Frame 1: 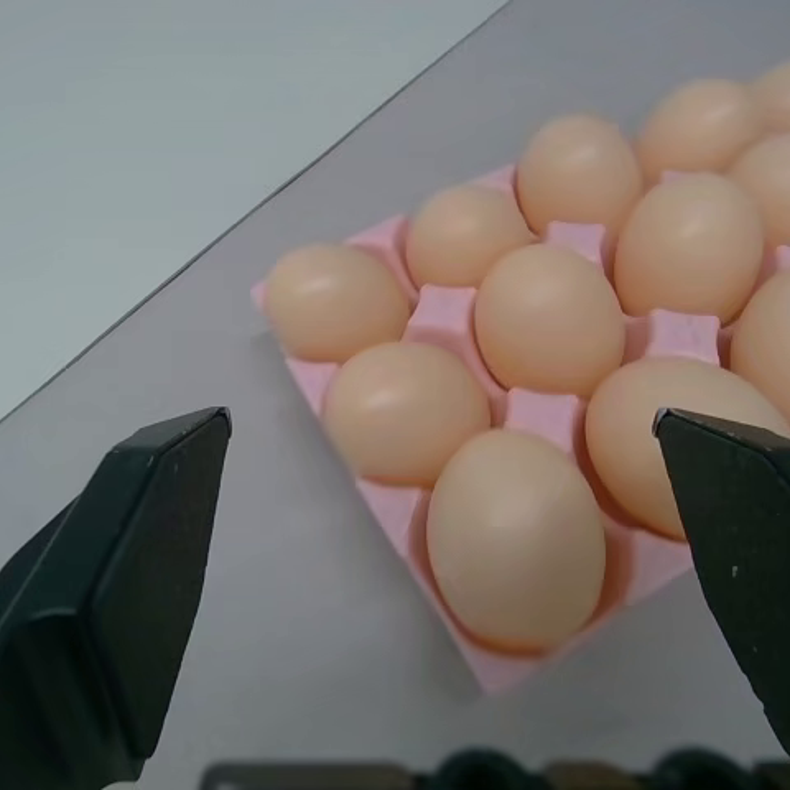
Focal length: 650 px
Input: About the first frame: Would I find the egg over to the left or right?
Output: Right
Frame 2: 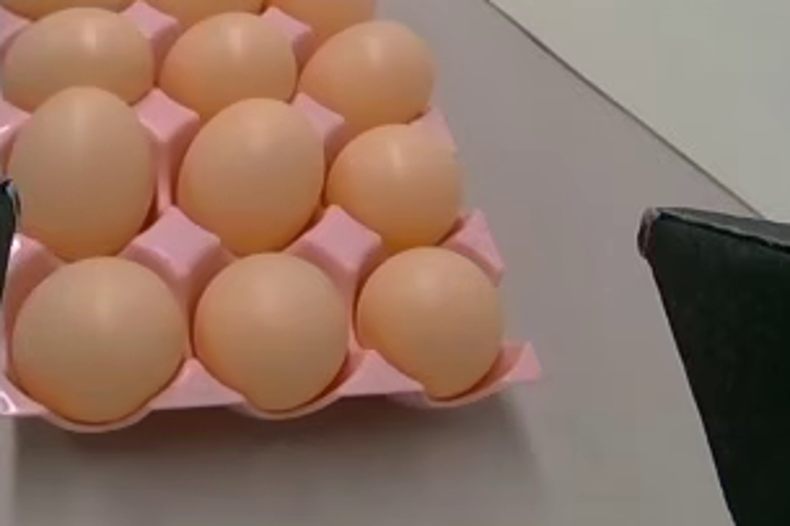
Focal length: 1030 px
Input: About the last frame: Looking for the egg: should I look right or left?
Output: Left
